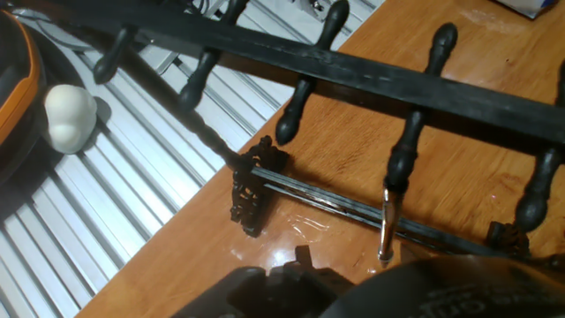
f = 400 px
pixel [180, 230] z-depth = 48.0cm
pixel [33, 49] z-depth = 50.2cm
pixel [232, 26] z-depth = 13.0cm
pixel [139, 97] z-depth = 55.2cm
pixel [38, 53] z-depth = 51.2cm
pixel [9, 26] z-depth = 52.1cm
